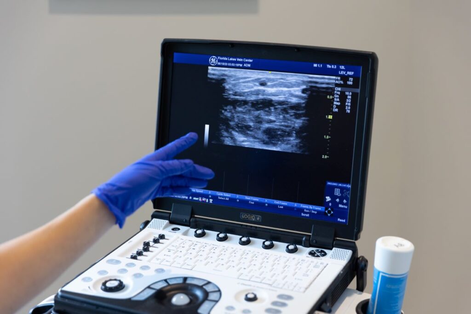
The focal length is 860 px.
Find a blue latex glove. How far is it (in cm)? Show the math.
Pixel: (153, 179)
Edges: (103, 201), (192, 161)
Size in the image = √((192 − 103)² + (201 − 161)²) = 98 px
Real size ≈ 14.1 cm
Depth = focal length × real size / size in the image = 860 × 14.1 / 98 = 123.7 cm
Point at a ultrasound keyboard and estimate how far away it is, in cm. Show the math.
Pixel: (242, 263)
Edges: (157, 254), (317, 276)
Size in the image = √((317 − 157)² + (276 − 254)²) = 162 px
Real size ≈ 23.7 cm
Depth = focal length × real size / size in the image = 860 × 23.7 / 162 = 125.8 cm
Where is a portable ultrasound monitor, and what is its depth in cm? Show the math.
Pixel: (271, 132)
Edges: (162, 70), (365, 185)
Size in the image = √((365 − 162)² + (185 − 70)²) = 233 px
Real size ≈ 36.1 cm
Depth = focal length × real size / size in the image = 860 × 36.1 / 233 = 133.2 cm
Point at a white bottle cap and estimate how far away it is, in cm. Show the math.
Pixel: (393, 255)
Edges: (374, 252), (411, 257)
Size in the image = √((411 − 374)² + (257 − 252)²) = 37 px
Real size ≈ 5.0 cm
Depth = focal length × real size / size in the image = 860 × 5.0 / 37 = 116.2 cm
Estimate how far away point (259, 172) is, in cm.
134.1
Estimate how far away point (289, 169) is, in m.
1.324
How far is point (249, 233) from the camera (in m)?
1.356
